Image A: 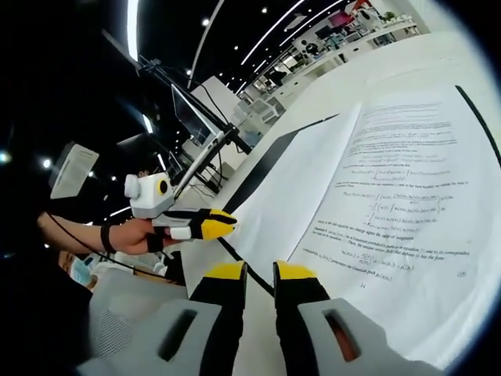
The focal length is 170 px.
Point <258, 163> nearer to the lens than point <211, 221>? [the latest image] Nope
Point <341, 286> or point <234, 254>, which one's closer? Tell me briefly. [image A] point <341, 286>
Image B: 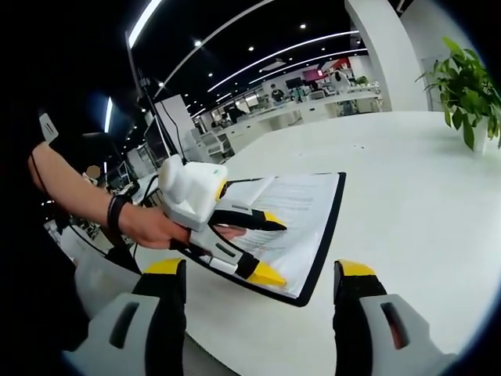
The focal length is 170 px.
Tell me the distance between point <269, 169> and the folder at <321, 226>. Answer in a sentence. It comes to 357 millimeters.
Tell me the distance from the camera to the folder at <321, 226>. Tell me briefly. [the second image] Roughly 253 millimeters.
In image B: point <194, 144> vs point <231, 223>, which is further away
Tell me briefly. Looks like point <194, 144>.
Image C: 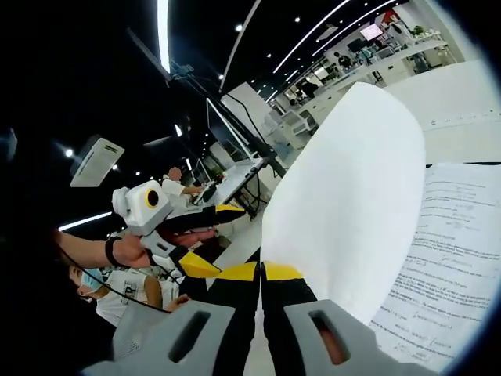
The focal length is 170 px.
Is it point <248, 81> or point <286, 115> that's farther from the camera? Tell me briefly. Probably point <248, 81>.
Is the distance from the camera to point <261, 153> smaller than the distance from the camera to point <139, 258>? Nope
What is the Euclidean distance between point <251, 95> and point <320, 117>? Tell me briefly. Best guess: 2722 millimeters.
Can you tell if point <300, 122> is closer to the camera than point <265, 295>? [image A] Nope
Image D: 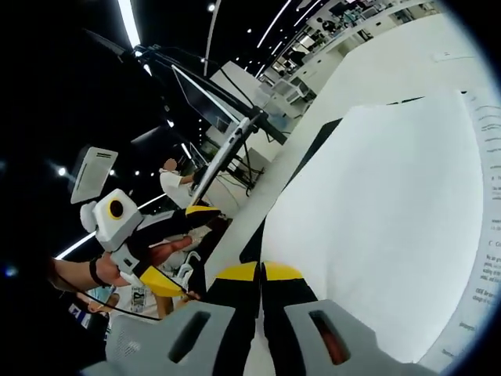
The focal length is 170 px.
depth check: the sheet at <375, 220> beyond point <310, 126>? Nope
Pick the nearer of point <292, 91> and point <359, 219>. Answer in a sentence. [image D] Point <359, 219> is closer to the camera.
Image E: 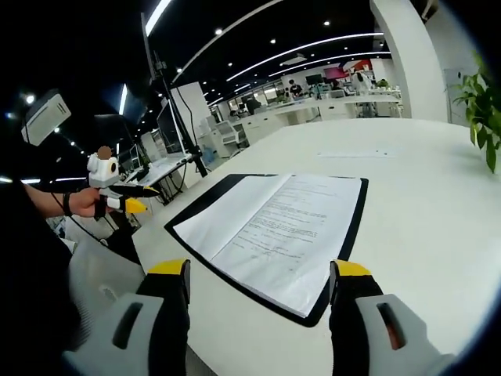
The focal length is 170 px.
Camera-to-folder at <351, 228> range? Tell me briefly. Close to 228 millimeters.
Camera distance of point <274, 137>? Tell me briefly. Roughly 969 millimeters from the viewpoint.
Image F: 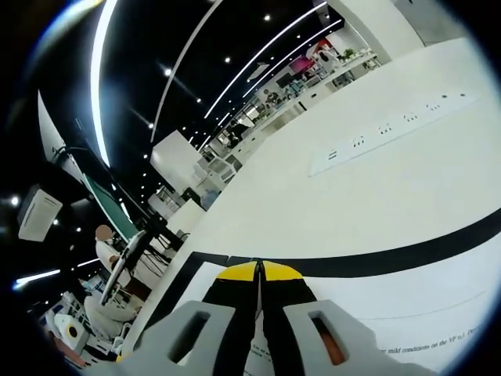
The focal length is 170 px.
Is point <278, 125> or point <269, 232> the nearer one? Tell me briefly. point <269, 232>
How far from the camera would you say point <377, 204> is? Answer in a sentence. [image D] That's 119 millimeters.
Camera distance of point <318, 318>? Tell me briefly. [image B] 137 millimeters.
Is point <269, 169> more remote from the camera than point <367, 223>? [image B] Yep
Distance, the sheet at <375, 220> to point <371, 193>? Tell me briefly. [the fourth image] 30 millimeters
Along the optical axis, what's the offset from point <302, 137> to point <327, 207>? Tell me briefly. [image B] About -484 millimeters.
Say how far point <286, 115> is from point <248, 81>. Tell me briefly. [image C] Just about 2639 millimeters.
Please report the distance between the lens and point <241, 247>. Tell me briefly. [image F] Roughly 205 millimeters.
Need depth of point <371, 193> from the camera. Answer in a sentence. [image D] I'd estimate 130 millimeters.
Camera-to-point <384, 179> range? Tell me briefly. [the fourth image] 126 millimeters or so.
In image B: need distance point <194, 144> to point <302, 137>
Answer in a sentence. I'd say 3538 millimeters.
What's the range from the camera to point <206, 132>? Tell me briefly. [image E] Roughly 3835 millimeters from the viewpoint.
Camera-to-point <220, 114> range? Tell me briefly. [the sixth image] Roughly 5240 millimeters from the viewpoint.
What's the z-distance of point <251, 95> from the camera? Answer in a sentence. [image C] It's roughly 4300 millimeters from the lens.
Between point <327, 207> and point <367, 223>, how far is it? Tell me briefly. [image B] Roughly 84 millimeters.
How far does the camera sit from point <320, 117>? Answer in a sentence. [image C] It's 2466 millimeters away.
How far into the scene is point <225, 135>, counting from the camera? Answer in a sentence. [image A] It's 540 millimeters away.
